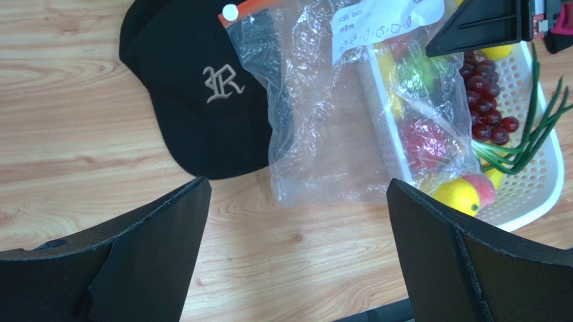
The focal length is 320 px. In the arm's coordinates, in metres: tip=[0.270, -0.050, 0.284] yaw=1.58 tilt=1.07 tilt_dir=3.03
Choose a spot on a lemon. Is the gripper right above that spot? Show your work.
Lemon: at (453, 196)
Going straight down, the gripper lands at: (253, 199)
Gap right in the image ≈ 0.206 m
Gap up in the image ≈ 0.003 m
Image right, in the arm's axes = (cos(yaw), sin(yaw)) = (cos(1.58), sin(1.58)) = (-0.009, 1.000)
Image up, in the arm's axes = (-sin(yaw), cos(yaw)) = (-1.000, -0.009)
Move = gap right × image right + gap up × image up = 0.206 × (-0.009, 1.000) + 0.003 × (-1.000, -0.009) = (-0.005, 0.206) m
Goal = tip + move = (0.270, -0.050) + (-0.005, 0.206) = (0.265, 0.156) m
Length of the move = √((-0.005)² + 0.206²) = 0.206 m
Lined up (within 0.02 m)? 0.206 ≥ 0.02, so no
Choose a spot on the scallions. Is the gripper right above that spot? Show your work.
Scallions: at (531, 137)
Going straight down, the gripper lands at: (253, 199)
Gap right in the image ≈ 0.360 m
Gap up in the image ≈ 0.085 m
Image right, in the arm's axes = (cos(yaw), sin(yaw)) = (cos(1.58), sin(1.58)) = (-0.009, 1.000)
Image up, in the arm's axes = (-sin(yaw), cos(yaw)) = (-1.000, -0.009)
Move = gap right × image right + gap up × image up = 0.360 × (-0.009, 1.000) + 0.085 × (-1.000, -0.009) = (-0.088, 0.359) m
Goal = tip + move = (0.270, -0.050) + (-0.088, 0.359) = (0.182, 0.309) m
Length of the move = √((-0.088)² + 0.359²) = 0.370 m
Lined up (within 0.02 m)? 0.370 ≥ 0.02, so no
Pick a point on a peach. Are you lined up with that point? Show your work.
Peach: at (483, 187)
Going straight down, the gripper lands at: (253, 199)
Gap right in the image ≈ 0.253 m
Gap up in the image ≈ 0.015 m
Image right, in the arm's axes = (cos(yaw), sin(yaw)) = (cos(1.58), sin(1.58)) = (-0.009, 1.000)
Image up, in the arm's axes = (-sin(yaw), cos(yaw)) = (-1.000, -0.009)
Move = gap right × image right + gap up × image up = 0.253 × (-0.009, 1.000) + 0.015 × (-1.000, -0.009) = (-0.017, 0.253) m
Goal = tip + move = (0.270, -0.050) + (-0.017, 0.253) = (0.253, 0.203) m
Length of the move = √((-0.017)² + 0.253²) = 0.254 m
Lined up (within 0.02 m)? 0.254 ≥ 0.02, so no
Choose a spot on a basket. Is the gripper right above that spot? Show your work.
Basket: at (539, 189)
Going straight down, the gripper lands at: (253, 199)
Gap right in the image ≈ 0.385 m
Gap up in the image ≈ 0.016 m
Image right, in the arm's axes = (cos(yaw), sin(yaw)) = (cos(1.58), sin(1.58)) = (-0.009, 1.000)
Image up, in the arm's axes = (-sin(yaw), cos(yaw)) = (-1.000, -0.009)
Move = gap right × image right + gap up × image up = 0.385 × (-0.009, 1.000) + 0.016 × (-1.000, -0.009) = (-0.019, 0.385) m
Goal = tip + move = (0.270, -0.050) + (-0.019, 0.385) = (0.251, 0.335) m
Length of the move = √((-0.019)² + 0.385²) = 0.385 m
Lined up (within 0.02 m)? 0.385 ≥ 0.02, so no
